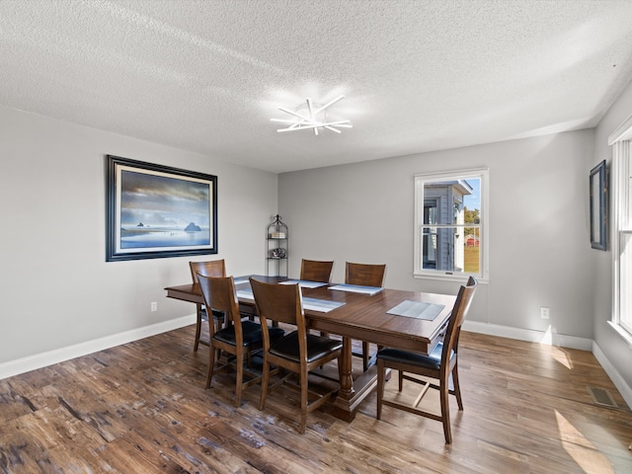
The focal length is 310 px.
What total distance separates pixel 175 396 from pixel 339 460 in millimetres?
1412

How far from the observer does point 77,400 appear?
2369 millimetres

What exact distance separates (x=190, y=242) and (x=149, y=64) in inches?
104

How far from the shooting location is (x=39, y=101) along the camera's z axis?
8.73 ft

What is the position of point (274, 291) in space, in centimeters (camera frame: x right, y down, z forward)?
(-27, 36, 201)

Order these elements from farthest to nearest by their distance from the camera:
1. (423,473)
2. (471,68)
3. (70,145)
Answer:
(70,145)
(471,68)
(423,473)

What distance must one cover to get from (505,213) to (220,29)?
362 cm

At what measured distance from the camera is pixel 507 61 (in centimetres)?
202

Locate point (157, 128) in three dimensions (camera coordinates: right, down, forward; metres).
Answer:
(-1.74, -1.19, 3.38)

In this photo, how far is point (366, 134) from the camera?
354 centimetres

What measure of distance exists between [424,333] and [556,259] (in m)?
2.85

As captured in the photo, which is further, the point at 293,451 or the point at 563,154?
the point at 563,154

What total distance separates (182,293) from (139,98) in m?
1.73

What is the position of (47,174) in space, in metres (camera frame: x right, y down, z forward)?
(-2.65, -0.62, 3.04)

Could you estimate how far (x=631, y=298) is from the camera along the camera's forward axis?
2.42 m

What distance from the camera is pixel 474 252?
13.3ft

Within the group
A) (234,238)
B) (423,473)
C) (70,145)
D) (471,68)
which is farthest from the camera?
(234,238)

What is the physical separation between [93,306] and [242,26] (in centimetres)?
327

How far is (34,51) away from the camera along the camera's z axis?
1.93 meters

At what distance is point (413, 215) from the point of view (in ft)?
14.5

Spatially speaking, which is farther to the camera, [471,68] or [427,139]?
[427,139]

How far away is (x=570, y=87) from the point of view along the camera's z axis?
7.82 feet

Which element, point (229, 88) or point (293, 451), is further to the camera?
point (229, 88)
